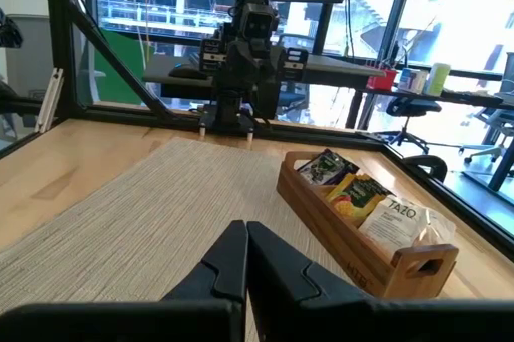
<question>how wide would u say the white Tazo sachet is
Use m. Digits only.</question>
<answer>0.068</answer>
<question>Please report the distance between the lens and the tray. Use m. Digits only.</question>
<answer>0.305</answer>
